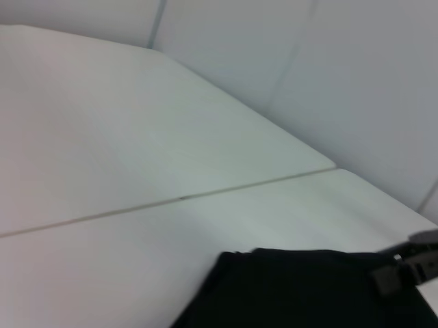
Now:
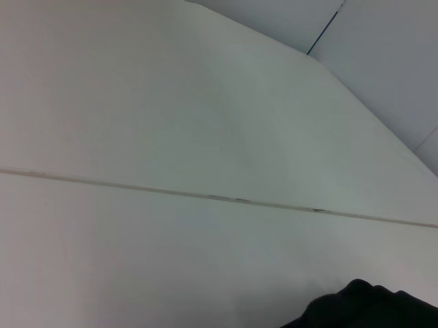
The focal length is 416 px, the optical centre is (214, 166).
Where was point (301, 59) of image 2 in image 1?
[145, 54]
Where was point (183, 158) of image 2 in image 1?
[39, 191]
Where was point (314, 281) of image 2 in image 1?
[191, 262]
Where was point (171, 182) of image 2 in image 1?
[31, 220]
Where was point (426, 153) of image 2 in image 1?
[273, 113]
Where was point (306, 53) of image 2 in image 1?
[147, 47]
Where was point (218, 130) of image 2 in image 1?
[71, 151]
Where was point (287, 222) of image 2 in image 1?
[157, 218]
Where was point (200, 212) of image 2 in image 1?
[69, 239]
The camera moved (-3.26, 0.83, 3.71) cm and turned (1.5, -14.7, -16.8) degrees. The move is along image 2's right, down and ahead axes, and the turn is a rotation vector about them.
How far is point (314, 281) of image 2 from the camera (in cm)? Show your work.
Match in image 1: (191, 262)
Lens distortion: small
Corrected for the turn = (191, 262) rotated by (-1.5, 14.7, 16.8) degrees = (268, 279)
Disparity in x = 268 − 314 = -46 px
Pixels from centre = 268 − 214 = 54 px
Depth = (focal length × move right − pixels from centre × move ahead) ÷ disparity = (416 × (-3.26) − 54 × 3.71) ÷ (-46) = (-1356.16 − 200.34) ÷ (-46) = -1556.5 ÷ (-46) = 33.8 cm
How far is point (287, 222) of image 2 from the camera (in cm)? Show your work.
Match in image 1: (157, 218)
Lens distortion: small
Corrected for the turn = (157, 218) rotated by (-1.5, 14.7, 16.8) degrees = (249, 226)
Disparity in x = 249 − 287 = -38 px
Pixels from centre = 249 − 214 = 35 px
Depth = (focal length × move right − pixels from centre × move ahead) ÷ disparity = (416 × (-3.26) − 35 × 3.71) ÷ (-38) = (-1356.16 − 129.85) ÷ (-38) = -1486.01 ÷ (-38) = 39.1 cm
